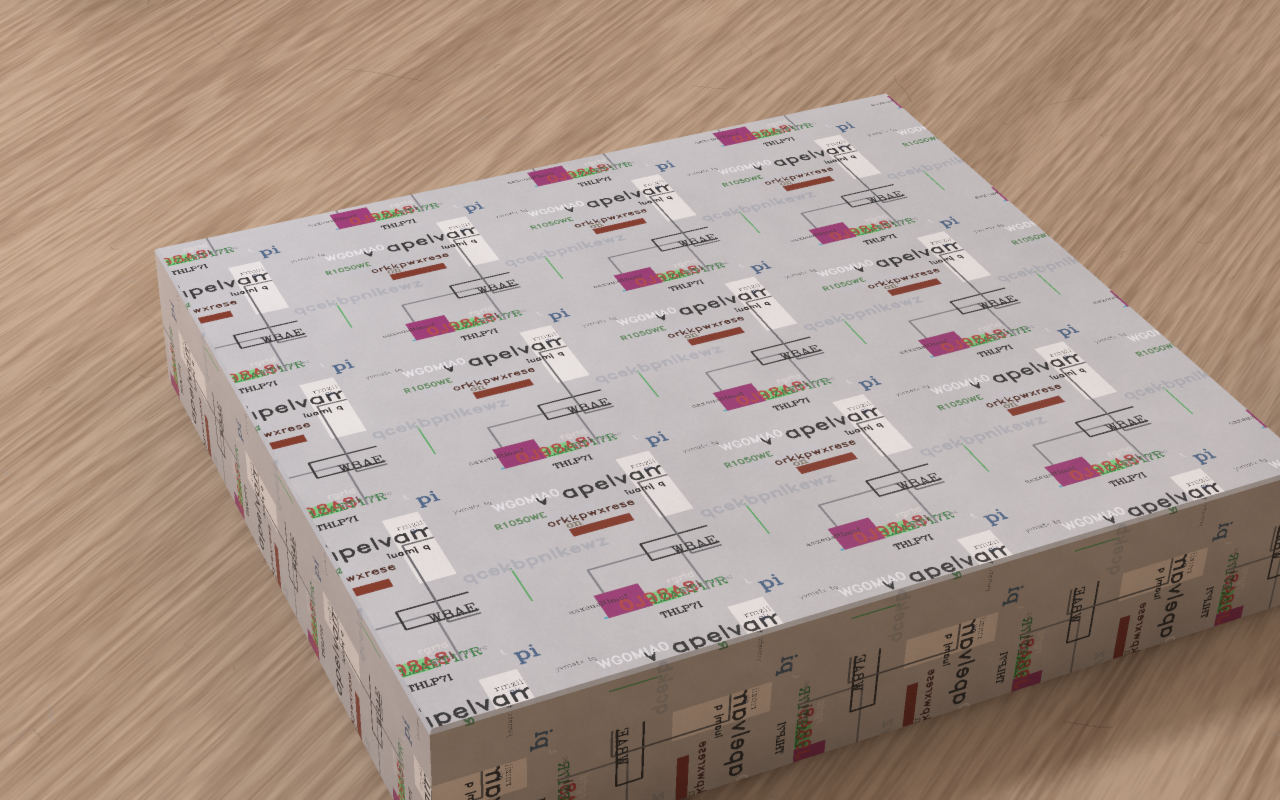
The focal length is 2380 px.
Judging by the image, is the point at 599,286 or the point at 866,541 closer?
the point at 866,541

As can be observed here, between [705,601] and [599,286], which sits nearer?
[705,601]

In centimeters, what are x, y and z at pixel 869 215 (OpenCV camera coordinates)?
(6.2, -5.0, 63.9)

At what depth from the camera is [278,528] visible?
55.9 cm

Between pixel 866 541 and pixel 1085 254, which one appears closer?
pixel 866 541

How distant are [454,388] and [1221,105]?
1.090 ft

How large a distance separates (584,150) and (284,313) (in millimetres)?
181

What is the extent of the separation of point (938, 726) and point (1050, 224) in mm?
228

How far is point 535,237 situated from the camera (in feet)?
2.056

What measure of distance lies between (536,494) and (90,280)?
8.11 inches

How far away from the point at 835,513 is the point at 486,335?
0.351 ft

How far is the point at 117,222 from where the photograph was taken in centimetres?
70.9

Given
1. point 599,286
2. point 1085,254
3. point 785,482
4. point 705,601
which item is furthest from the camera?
point 1085,254

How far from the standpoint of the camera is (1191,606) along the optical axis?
0.560m

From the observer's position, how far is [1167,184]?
2.431 feet

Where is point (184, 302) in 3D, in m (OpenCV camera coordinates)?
(-0.115, -0.025, 0.599)

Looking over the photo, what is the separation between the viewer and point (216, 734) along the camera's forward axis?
20.95 inches

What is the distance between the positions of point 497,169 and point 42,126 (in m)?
0.147

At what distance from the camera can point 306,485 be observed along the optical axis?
1.764ft

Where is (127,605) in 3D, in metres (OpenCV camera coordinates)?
(-0.122, 0.049, 0.567)

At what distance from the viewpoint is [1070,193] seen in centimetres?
73.5

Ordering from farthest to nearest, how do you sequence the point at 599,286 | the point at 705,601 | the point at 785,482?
the point at 599,286
the point at 785,482
the point at 705,601

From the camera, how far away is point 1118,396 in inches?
22.56
